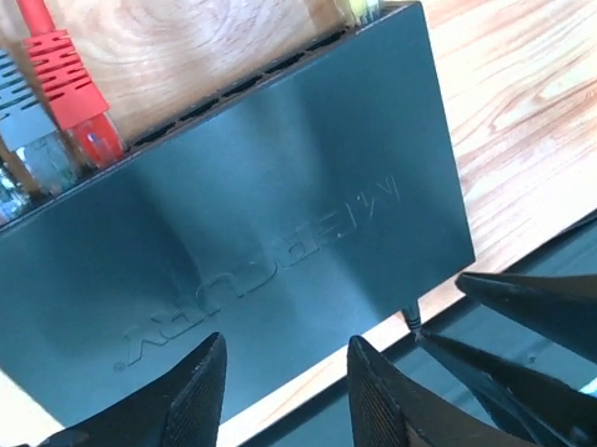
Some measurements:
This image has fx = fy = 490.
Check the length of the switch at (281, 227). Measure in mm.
157 mm
